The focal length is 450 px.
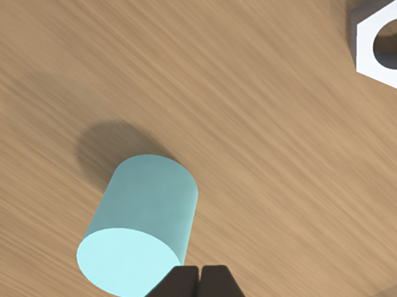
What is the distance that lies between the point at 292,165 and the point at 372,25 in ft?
0.27

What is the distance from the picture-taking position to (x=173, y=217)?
203 mm

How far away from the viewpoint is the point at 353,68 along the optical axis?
188 mm

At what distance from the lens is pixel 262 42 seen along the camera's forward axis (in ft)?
0.61

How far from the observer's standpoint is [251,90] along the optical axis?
20.1 centimetres

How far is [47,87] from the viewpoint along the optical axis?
21.5 cm

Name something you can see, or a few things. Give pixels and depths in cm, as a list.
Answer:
- cylinder (139, 226): 18.9 cm

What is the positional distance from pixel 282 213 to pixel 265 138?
49 millimetres

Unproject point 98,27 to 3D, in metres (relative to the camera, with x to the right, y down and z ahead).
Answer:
(-0.042, -0.051, 0.195)

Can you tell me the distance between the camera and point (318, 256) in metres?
0.26

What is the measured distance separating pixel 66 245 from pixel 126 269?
9.0 centimetres

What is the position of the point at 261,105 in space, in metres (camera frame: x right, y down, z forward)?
(0.029, -0.020, 0.205)

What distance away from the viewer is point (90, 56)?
203 millimetres

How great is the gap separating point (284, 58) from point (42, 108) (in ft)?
0.39

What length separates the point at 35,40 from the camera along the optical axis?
203 millimetres
